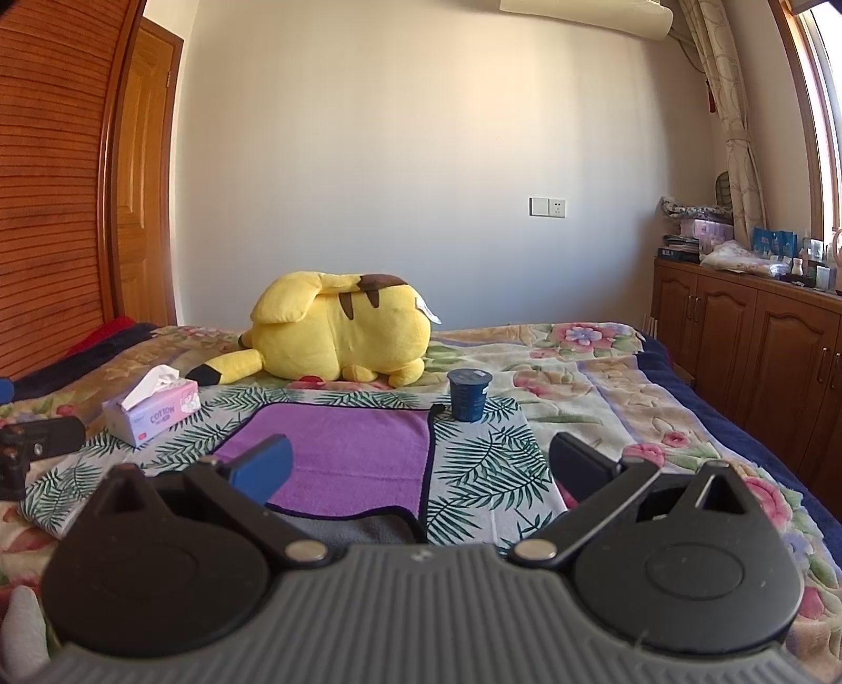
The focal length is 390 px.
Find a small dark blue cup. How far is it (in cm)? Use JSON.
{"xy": [469, 383], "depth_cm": 56.2}
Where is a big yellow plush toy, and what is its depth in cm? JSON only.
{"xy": [358, 329], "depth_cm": 76.6}
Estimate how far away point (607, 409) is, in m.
0.641
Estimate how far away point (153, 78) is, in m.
1.271
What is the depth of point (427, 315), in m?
0.786
